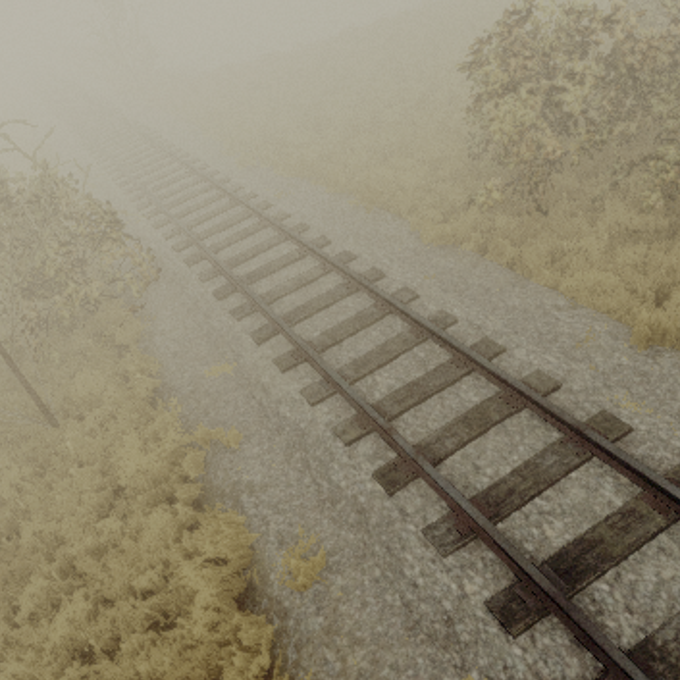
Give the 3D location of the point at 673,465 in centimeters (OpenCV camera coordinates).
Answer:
(333, 127, 602)

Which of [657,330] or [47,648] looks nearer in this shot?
[47,648]

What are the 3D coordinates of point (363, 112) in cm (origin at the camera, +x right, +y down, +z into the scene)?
(73, -689, 1957)

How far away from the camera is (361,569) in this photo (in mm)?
6249

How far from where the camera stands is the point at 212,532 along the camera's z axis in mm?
7139

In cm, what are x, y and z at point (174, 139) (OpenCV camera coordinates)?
(-589, -704, 2274)

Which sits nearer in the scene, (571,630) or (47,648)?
(571,630)

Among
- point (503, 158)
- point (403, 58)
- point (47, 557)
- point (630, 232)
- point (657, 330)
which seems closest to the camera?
point (657, 330)

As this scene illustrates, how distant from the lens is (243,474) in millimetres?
7930

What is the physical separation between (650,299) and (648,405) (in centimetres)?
249

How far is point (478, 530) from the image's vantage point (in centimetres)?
595

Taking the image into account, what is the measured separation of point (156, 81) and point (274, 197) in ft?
83.5

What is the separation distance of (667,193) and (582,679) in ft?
27.4

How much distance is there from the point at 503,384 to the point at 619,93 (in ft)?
23.6

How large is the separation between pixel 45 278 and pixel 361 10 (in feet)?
106

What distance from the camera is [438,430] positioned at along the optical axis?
7.26 metres

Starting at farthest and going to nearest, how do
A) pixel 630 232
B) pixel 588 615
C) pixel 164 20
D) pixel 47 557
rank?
pixel 164 20 > pixel 630 232 > pixel 47 557 > pixel 588 615

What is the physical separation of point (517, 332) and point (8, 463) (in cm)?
818

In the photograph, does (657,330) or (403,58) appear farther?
(403,58)

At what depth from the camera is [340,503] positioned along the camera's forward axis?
22.9ft

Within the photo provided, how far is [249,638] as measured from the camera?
244 inches

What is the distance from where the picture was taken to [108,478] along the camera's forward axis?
29.0 ft

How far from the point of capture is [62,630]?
21.8 ft
